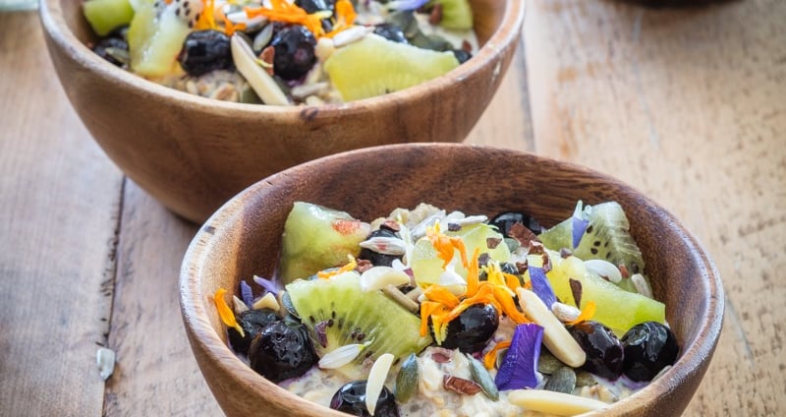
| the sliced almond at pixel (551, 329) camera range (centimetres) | 39 |
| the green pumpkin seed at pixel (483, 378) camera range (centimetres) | 38 |
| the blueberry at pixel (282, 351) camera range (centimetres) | 38 |
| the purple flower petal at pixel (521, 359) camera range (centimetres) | 38 |
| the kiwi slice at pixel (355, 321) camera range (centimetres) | 40 |
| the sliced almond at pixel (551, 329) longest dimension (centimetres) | 2 |
